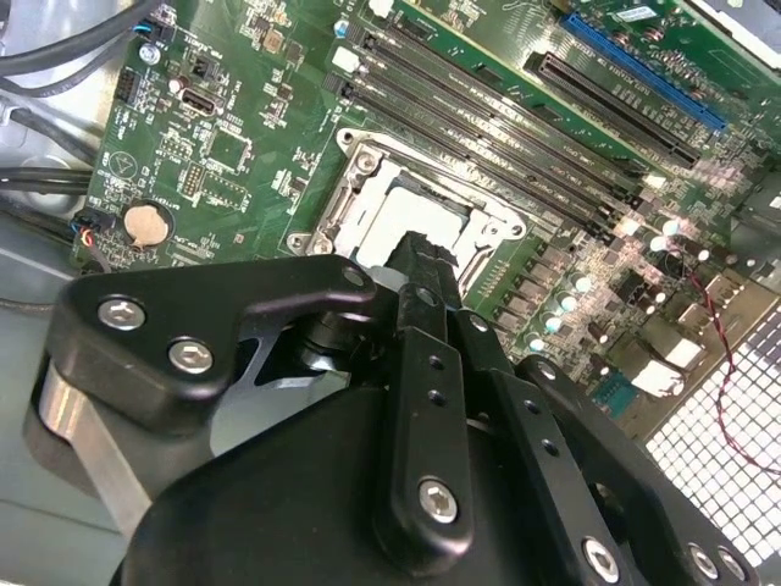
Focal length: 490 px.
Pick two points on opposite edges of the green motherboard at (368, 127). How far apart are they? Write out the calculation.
Real size ≈ 29.3 cm
Endpoints: (122, 69), (732, 213)
Size in pixels = √((732 - 122)² + (213 - 69)²) = 627 px
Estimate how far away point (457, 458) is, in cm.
7.1
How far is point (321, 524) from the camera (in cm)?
6.0
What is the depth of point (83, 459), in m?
0.070
